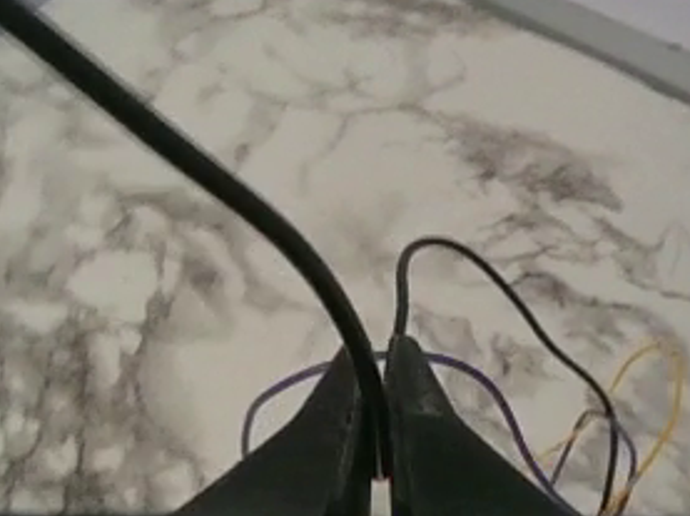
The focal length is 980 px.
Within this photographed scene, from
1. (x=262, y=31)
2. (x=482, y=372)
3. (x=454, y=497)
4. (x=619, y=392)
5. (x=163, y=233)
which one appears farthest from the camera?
(x=262, y=31)

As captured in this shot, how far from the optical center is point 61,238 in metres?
0.52

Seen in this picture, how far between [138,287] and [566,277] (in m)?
0.21

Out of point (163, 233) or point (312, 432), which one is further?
point (163, 233)

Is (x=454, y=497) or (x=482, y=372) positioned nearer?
(x=454, y=497)

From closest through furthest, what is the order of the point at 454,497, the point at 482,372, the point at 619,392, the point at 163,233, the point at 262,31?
the point at 454,497 → the point at 619,392 → the point at 482,372 → the point at 163,233 → the point at 262,31

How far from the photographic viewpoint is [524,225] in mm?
431

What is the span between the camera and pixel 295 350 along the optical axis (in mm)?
430

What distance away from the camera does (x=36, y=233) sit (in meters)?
0.53

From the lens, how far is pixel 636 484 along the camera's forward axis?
345 mm

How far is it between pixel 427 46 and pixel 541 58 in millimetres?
66

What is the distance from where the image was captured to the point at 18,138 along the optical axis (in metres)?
0.59

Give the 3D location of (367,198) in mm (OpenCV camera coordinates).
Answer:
(11, -29, 470)

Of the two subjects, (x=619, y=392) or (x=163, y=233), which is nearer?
(x=619, y=392)

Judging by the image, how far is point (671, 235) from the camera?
403 mm

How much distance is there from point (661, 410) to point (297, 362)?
6.05 inches

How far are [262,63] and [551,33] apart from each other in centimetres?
16.3

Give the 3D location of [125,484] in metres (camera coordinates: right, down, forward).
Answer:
(-0.091, 0.095, 0.415)

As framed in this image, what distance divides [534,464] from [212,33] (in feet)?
1.14

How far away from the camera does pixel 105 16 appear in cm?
64.1

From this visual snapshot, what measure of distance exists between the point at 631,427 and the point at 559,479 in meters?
0.03

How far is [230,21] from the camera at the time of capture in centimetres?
59.3

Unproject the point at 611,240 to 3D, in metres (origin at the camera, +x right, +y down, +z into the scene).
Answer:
(0.114, -0.007, 0.411)
